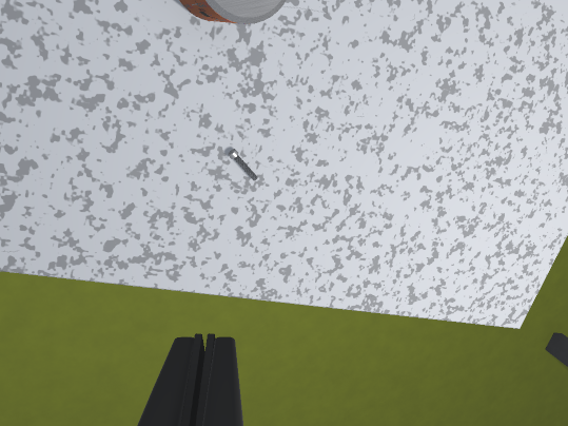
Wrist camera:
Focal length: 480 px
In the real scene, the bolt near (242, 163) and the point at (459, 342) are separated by 156.1 cm, point to point.
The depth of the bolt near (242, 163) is 47.6 cm.
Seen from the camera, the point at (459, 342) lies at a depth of 177.4 cm.
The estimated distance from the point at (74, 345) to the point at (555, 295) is 170.4 cm.
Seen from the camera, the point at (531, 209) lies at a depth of 63.6 cm.
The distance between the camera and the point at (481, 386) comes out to 191.2 cm.
